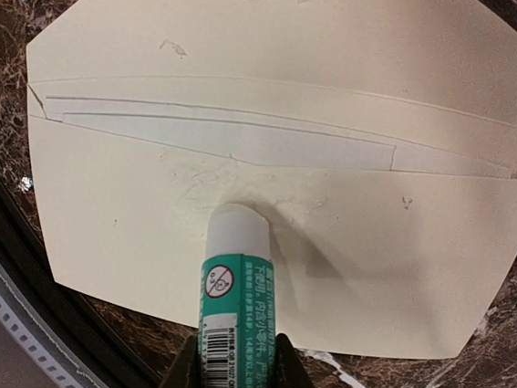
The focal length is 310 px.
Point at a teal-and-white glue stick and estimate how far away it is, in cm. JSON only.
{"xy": [236, 318], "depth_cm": 7.9}
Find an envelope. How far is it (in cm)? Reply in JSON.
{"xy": [357, 106], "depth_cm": 9.2}
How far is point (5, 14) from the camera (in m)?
0.111
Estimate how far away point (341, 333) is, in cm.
12.2
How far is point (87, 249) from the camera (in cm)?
13.9
